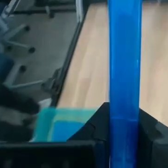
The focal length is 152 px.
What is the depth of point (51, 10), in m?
1.922
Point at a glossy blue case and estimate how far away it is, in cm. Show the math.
Position in the image: (124, 65)
Edge pixels: (109, 84), (139, 84)
Size in the image = 139 - 109 = 30 px
Real size ~ 1.4 cm
Depth = focal length * real size / size in the image = 152 * 1.4 / 30 = 7.1 cm
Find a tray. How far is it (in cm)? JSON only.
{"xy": [63, 122], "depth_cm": 47.5}
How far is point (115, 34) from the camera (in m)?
0.068
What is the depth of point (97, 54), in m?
0.556
